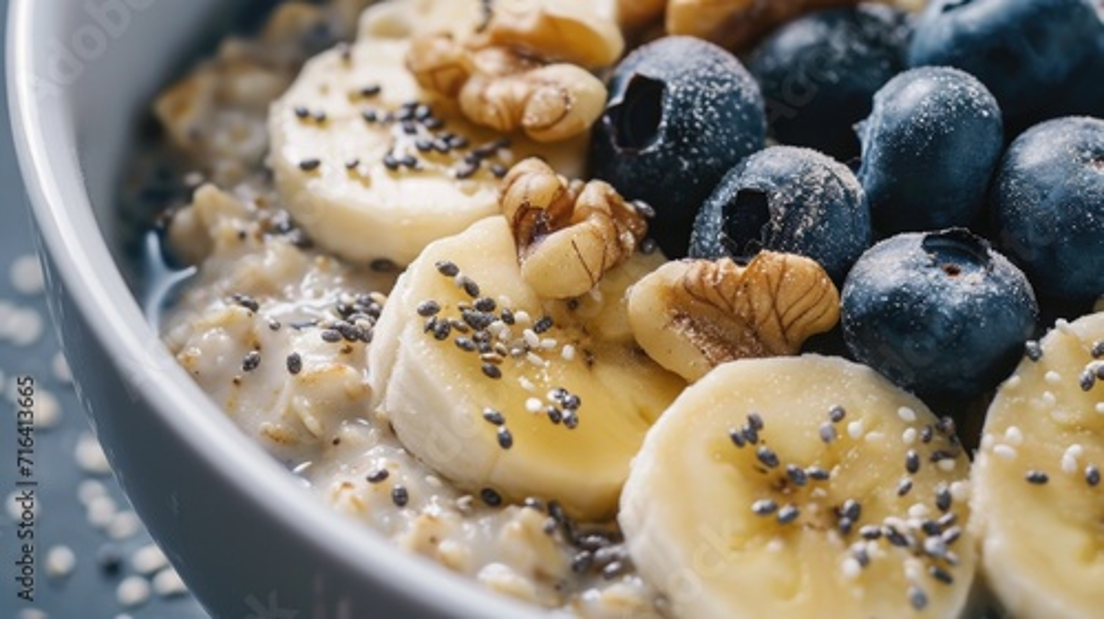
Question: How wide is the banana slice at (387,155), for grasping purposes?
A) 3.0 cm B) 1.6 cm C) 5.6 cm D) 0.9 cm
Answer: A)

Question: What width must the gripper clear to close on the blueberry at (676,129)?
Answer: 1.9 cm

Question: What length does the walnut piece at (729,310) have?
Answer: 1.8 cm

